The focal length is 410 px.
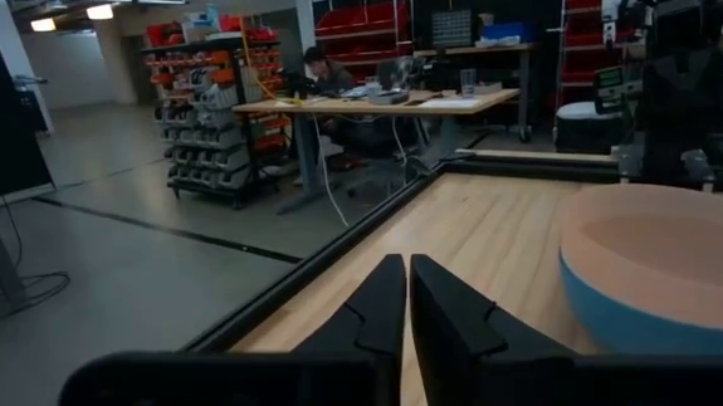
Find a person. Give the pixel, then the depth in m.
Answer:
[321,69], 2.898 m

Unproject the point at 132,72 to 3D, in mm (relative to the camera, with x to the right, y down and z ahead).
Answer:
(-2835, -1622, 5133)

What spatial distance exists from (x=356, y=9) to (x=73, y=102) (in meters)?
3.539

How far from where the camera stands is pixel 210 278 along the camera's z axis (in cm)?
213.8

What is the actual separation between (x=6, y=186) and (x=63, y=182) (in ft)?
3.035

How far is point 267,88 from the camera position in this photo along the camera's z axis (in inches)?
131.43

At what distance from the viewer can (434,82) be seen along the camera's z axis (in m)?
2.652

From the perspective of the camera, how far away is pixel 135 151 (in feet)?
15.114

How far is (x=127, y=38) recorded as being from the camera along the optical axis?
16.454 feet

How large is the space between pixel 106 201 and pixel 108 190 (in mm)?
379

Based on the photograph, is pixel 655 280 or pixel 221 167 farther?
pixel 221 167

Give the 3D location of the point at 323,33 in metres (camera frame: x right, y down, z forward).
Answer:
(-0.431, -1.960, 4.726)

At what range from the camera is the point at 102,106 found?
5054 millimetres

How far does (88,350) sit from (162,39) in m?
2.804

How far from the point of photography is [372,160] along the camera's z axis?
2996 millimetres

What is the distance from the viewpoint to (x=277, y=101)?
3033 millimetres

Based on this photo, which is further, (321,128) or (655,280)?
(321,128)

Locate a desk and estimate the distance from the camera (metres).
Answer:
[405,109], 2.098 metres

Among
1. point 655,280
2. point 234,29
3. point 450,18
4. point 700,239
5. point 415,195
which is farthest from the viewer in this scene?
point 450,18
